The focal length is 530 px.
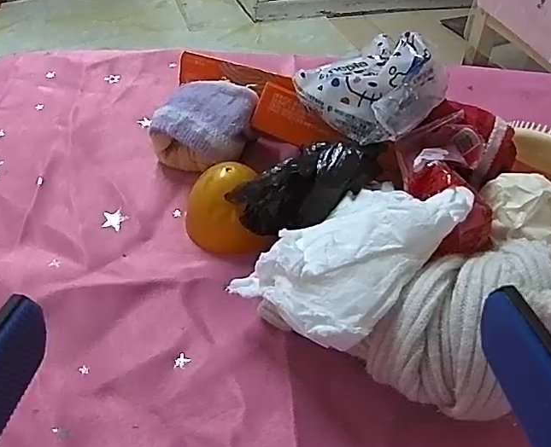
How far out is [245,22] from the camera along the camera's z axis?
80.34 inches

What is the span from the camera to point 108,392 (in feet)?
0.60

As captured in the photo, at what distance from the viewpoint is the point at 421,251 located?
0.554ft

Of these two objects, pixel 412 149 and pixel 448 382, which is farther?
pixel 412 149

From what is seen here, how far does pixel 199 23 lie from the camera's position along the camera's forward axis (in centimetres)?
202.4

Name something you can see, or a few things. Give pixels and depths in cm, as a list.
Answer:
- pink tablecloth [85,252]: 22.9 cm

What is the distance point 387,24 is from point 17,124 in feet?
6.82

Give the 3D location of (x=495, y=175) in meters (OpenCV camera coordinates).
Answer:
(0.103, -0.020, 0.230)

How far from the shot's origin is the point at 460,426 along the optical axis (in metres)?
0.18

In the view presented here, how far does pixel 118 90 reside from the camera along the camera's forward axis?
0.32 meters

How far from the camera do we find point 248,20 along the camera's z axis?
6.745 ft

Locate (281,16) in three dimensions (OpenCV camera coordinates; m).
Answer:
(0.029, -0.866, 2.084)

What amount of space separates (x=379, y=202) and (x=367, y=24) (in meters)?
2.12

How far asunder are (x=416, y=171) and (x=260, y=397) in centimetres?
10.4

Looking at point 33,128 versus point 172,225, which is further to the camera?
point 33,128

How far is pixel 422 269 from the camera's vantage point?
16.6 centimetres

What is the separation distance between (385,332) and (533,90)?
0.923ft

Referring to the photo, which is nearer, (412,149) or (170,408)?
(170,408)
